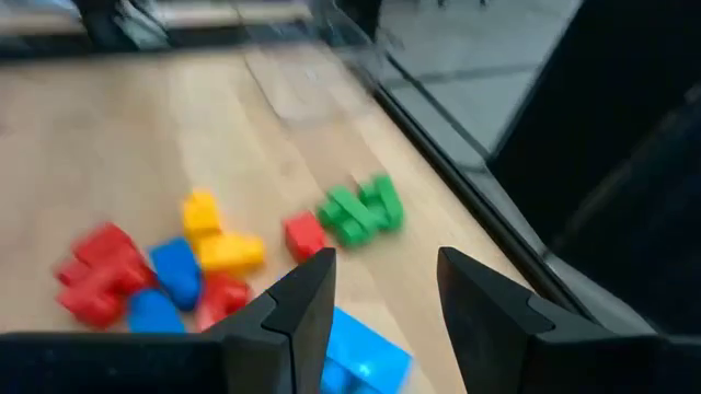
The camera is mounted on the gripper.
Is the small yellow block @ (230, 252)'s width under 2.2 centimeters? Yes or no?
no

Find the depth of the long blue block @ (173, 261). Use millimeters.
around 304 millimeters

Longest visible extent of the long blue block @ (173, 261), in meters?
around 0.065 meters

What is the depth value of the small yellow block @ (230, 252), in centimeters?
around 31.9 centimeters

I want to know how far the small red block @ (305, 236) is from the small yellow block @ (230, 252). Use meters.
around 0.069 meters

